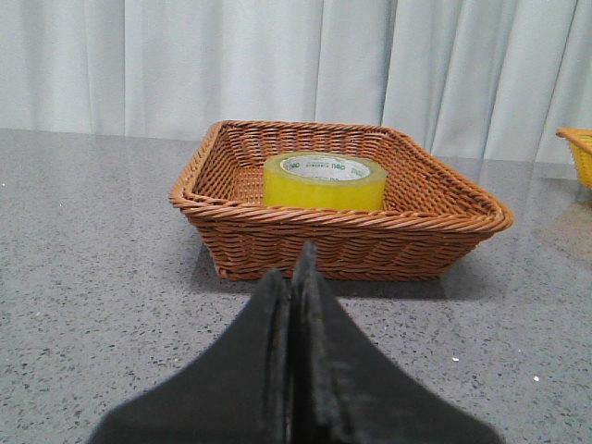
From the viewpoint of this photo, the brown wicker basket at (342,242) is 0.309 m away.
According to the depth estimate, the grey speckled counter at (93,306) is 0.295 m from the camera.
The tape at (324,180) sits 0.369 m from the camera.
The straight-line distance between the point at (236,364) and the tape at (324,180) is 0.301 m.
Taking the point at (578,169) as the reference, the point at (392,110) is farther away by 0.150 m.
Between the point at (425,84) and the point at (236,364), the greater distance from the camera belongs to the point at (425,84).
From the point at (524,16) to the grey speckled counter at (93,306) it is 0.753 m.
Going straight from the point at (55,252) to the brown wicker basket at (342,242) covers 0.230 m.
